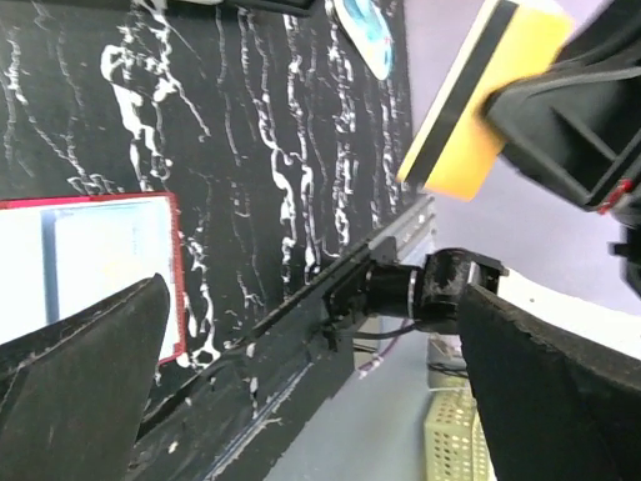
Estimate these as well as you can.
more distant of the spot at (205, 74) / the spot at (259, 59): spot at (259, 59)
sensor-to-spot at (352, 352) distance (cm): 57.0
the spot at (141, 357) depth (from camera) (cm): 12.7
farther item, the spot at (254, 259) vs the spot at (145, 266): spot at (254, 259)
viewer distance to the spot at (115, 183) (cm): 27.2
